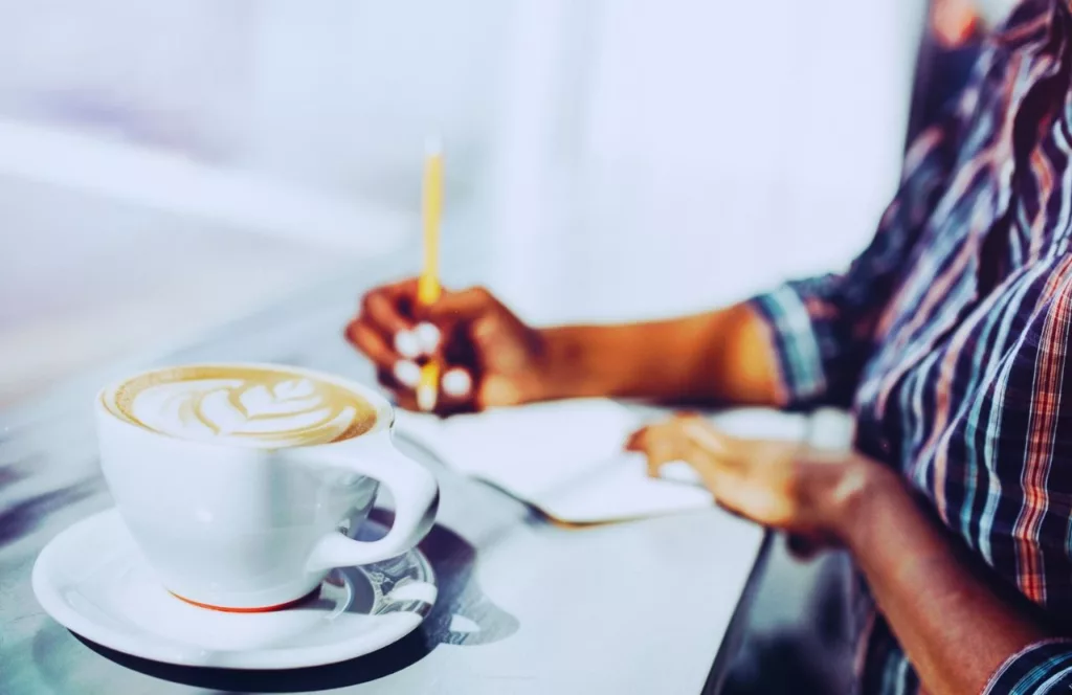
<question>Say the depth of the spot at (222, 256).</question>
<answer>~95.7 cm</answer>
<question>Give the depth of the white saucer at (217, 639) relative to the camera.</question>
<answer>~59.0 cm</answer>
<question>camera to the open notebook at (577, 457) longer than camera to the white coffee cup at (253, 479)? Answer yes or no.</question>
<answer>Yes</answer>
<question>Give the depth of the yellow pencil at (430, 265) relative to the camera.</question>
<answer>~83.9 cm</answer>
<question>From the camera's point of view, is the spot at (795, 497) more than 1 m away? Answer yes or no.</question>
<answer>No</answer>
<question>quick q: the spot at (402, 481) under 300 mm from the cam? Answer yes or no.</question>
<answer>No</answer>
